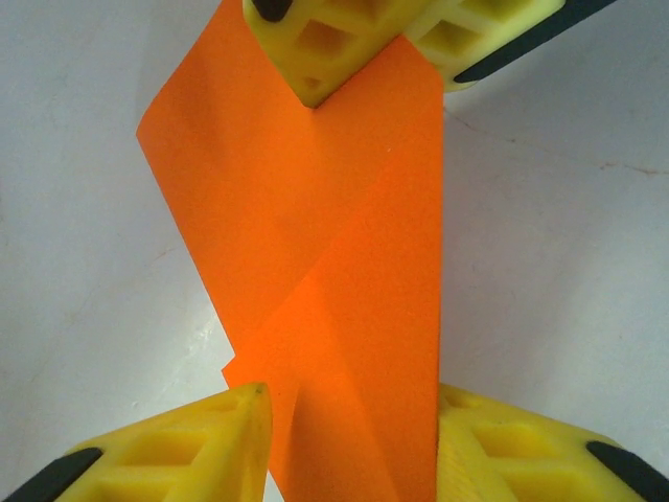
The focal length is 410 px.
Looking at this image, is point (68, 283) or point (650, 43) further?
point (68, 283)

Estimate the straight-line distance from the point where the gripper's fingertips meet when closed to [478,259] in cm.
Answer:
5.5

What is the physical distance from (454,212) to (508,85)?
0.04 meters

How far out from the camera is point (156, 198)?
15.3 cm

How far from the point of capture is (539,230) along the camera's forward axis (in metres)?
0.11

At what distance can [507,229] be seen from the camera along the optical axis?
11.5cm

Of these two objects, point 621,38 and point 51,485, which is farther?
point 621,38

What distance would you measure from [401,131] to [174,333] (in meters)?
0.11

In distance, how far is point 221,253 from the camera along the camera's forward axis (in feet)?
0.45

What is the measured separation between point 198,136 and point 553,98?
113mm

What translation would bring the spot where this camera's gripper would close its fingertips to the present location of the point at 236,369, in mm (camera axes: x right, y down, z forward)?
(-32, 2, 35)

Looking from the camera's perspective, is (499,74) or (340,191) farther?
(499,74)

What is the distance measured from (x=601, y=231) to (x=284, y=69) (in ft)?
0.30

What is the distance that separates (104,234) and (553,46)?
0.17 m

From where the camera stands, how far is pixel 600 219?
10.9 cm

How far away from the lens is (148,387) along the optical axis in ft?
0.46

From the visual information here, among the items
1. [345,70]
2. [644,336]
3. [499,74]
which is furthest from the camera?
[499,74]

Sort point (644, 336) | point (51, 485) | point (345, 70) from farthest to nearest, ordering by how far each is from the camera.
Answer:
point (644, 336), point (345, 70), point (51, 485)

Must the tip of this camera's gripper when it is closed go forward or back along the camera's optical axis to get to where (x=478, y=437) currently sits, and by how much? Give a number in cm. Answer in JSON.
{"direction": "back", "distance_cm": 2.4}

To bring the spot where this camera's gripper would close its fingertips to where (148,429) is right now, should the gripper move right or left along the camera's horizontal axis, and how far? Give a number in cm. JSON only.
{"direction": "left", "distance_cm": 3.3}

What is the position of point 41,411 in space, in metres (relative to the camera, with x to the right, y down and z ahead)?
(-0.110, 0.060, 0.152)

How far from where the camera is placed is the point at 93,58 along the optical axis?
0.578 ft

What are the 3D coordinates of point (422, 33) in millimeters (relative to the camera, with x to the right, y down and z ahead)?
(15, -37, 69)

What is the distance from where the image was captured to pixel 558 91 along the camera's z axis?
117 mm

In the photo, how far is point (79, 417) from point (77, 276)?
2.05 inches

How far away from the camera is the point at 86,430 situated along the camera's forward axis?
145 millimetres

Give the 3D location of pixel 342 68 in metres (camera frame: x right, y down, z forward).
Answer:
(0.001, -0.035, 0.079)
